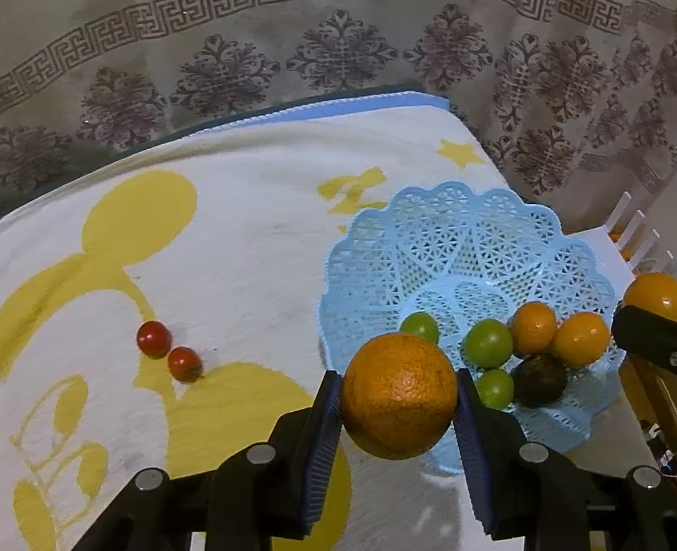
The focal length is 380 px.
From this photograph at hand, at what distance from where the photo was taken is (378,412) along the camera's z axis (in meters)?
0.10

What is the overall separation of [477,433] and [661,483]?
4.7 cm

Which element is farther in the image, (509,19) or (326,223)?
(509,19)

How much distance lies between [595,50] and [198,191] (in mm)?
532

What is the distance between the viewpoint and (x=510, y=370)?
254mm

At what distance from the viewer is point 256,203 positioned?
1.187 ft

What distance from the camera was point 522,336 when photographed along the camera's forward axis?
0.25 metres

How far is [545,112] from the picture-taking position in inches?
19.21

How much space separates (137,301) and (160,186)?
147mm

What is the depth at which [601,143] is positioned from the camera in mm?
665

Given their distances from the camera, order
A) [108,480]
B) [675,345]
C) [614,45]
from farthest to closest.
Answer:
1. [614,45]
2. [108,480]
3. [675,345]

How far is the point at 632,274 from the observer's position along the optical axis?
2.514 ft

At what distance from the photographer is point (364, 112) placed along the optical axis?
1.398ft

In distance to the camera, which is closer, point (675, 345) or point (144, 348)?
point (675, 345)

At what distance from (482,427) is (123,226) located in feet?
1.32

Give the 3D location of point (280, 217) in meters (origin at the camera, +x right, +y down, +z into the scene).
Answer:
(-0.054, -0.053, 0.348)

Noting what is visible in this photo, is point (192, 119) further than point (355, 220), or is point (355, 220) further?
point (192, 119)

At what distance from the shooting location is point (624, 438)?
0.704 ft

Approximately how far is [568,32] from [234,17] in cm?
43.0

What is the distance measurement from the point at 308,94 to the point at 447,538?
52.8 cm

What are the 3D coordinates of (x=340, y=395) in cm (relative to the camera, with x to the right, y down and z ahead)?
(0.0, 3.6, 11.0)

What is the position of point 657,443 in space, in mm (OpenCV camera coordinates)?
(885, 486, 726)

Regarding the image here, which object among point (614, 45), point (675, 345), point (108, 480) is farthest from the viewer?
point (614, 45)
